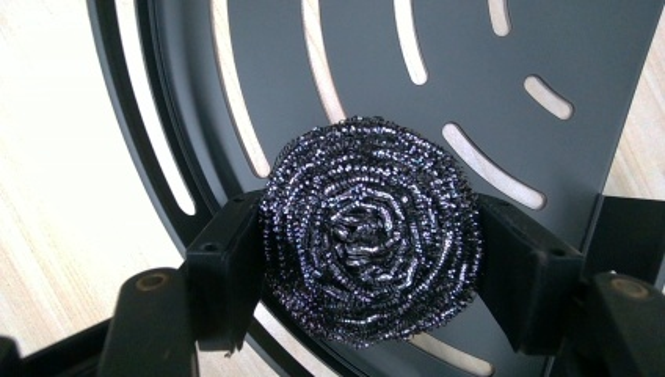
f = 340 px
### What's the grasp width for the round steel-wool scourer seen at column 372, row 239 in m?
Roughly 0.053 m

